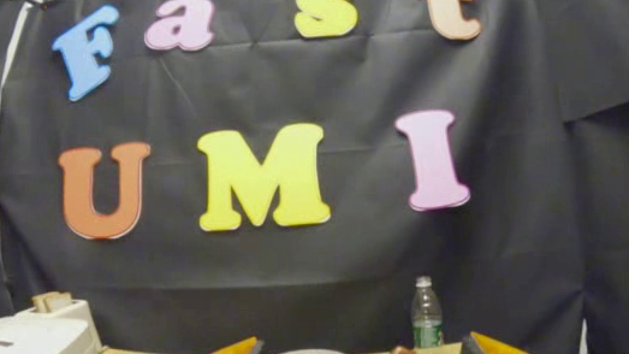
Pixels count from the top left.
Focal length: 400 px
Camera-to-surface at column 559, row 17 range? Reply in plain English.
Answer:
The image puts the surface at column 559, row 17 at a depth of 95.6 cm.
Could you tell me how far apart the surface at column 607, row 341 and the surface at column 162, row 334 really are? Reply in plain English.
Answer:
As the crow flies, the surface at column 607, row 341 to the surface at column 162, row 334 is 130.2 cm.
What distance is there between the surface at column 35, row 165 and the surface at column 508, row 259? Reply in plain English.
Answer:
A straight line from the surface at column 35, row 165 to the surface at column 508, row 259 would be 151.1 cm long.
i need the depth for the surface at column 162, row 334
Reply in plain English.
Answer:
The z-distance from the camera to the surface at column 162, row 334 is 96.4 cm.
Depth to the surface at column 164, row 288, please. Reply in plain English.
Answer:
The estimated depth of the surface at column 164, row 288 from the camera is 99.1 cm.
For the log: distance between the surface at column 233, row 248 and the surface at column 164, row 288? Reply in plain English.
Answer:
The distance separating the surface at column 233, row 248 and the surface at column 164, row 288 is roughly 24.8 cm.
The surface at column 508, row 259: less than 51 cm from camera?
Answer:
nope
